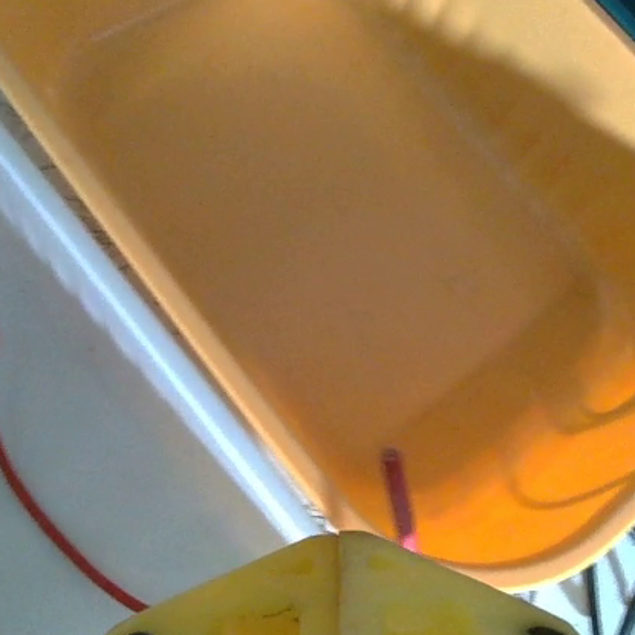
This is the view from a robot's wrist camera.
(1) Which way should a virtual pan shift the view, left or right, so that the white bin at pixel (141, 346) drifts toward the edge?
Solution: right
(2) Does the left side of the frame lie nearer to the white bin at pixel (141, 346) than the right side does?
Solution: yes
